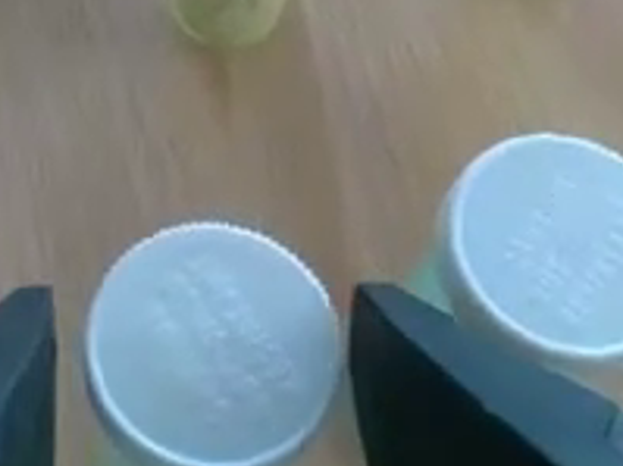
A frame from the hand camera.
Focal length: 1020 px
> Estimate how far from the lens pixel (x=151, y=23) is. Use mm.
189
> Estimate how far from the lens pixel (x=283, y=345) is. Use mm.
105
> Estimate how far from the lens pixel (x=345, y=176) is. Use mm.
183
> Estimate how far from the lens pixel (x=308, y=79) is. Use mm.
190
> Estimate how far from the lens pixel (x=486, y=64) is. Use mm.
199
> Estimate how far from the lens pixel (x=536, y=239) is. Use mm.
115
